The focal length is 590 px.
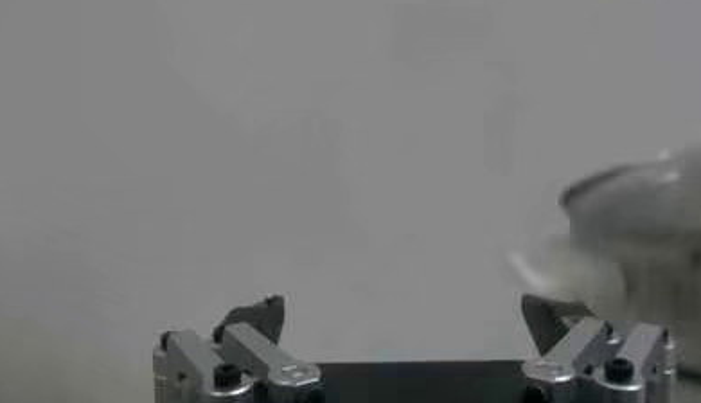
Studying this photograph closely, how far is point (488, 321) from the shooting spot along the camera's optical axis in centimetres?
62.9

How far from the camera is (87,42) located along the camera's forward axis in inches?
24.09

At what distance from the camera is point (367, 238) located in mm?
624

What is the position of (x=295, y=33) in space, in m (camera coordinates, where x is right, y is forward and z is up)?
(-0.056, 0.603, 0.173)

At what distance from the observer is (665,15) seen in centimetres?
58.5

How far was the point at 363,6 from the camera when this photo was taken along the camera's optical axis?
0.597m

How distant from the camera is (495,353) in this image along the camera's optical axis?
2.075 feet

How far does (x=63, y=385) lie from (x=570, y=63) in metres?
0.636

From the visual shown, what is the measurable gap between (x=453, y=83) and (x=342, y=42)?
12.3 centimetres

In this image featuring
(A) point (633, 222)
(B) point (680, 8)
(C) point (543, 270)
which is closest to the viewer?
(A) point (633, 222)

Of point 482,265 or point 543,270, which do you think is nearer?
point 543,270

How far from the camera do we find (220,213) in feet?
2.057

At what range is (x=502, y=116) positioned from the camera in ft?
1.981

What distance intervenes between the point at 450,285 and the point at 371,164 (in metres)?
0.152

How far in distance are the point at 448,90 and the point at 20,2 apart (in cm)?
45.3

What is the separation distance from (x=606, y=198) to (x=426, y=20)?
0.937 feet

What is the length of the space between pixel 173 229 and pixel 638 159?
49.4cm

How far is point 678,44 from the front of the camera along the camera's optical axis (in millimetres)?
589

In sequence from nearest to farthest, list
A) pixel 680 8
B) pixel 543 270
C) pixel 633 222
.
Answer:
1. pixel 633 222
2. pixel 543 270
3. pixel 680 8

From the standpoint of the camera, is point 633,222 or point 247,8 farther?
point 247,8

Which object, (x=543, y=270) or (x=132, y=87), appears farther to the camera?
(x=132, y=87)

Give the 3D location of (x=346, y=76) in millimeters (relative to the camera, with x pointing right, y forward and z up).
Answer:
(-4, 605, 129)

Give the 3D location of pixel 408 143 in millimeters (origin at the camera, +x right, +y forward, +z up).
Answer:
(61, 611, 61)
